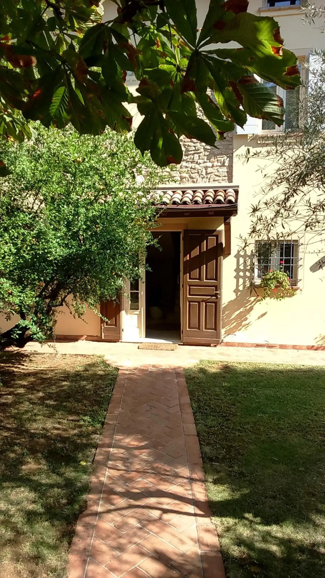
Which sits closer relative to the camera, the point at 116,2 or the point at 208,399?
the point at 116,2

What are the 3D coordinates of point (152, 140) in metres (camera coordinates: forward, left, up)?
(1.46, 0.04, 0.60)

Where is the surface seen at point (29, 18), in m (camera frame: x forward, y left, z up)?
(1.83, 0.67, 1.36)

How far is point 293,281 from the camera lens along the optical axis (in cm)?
777

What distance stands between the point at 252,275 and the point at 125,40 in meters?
6.69

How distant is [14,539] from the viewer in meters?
2.48

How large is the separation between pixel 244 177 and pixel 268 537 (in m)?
6.85

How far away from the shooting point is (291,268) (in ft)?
25.8

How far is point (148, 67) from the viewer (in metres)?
1.83

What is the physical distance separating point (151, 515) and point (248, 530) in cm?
72

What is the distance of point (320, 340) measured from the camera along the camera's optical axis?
7.89 m

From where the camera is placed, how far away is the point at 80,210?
4137mm

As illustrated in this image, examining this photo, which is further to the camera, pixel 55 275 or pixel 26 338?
pixel 26 338

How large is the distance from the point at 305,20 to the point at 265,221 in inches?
87.5

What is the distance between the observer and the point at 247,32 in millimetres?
1183

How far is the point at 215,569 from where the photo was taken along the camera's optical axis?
2291mm

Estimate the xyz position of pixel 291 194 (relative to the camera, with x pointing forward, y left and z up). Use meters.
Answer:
(3.53, -1.26, 0.92)

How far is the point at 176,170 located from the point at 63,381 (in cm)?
477

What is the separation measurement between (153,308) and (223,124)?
951cm

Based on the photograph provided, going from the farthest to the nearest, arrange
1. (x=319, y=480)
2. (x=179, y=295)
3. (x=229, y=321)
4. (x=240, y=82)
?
(x=179, y=295) > (x=229, y=321) > (x=319, y=480) > (x=240, y=82)

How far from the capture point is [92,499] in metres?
2.92

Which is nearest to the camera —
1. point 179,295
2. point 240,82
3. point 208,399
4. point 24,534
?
point 240,82

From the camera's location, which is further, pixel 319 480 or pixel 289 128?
pixel 289 128
